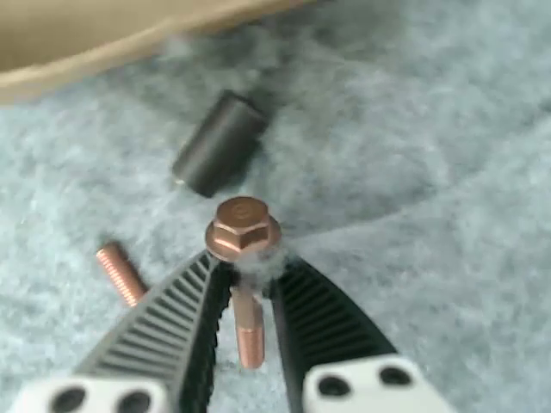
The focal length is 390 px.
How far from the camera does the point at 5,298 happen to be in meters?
0.169

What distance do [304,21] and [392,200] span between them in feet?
0.233

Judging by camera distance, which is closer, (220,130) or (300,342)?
(300,342)

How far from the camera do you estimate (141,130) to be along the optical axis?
14.6 centimetres

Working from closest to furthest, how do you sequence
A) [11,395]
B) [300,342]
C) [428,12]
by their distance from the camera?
[300,342] → [428,12] → [11,395]

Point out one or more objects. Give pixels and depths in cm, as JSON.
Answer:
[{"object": "copper bolt", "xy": [243, 231], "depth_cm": 10.5}, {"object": "loose sleeve", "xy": [219, 142], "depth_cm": 14.0}]

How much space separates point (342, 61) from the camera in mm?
136

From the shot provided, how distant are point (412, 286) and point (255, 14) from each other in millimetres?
117

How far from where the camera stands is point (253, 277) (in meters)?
0.110

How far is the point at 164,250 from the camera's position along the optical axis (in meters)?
0.157

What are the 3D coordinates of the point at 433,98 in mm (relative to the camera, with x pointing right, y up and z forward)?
(55, 39, 138)

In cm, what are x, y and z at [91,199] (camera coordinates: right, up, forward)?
(-7.3, 0.3, 15.5)

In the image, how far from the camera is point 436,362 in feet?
0.531

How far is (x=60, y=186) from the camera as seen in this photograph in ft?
0.507

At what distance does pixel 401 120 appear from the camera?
0.140m

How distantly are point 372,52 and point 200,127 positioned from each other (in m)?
0.066

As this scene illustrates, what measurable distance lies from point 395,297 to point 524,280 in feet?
0.164

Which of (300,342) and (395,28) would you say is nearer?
(300,342)
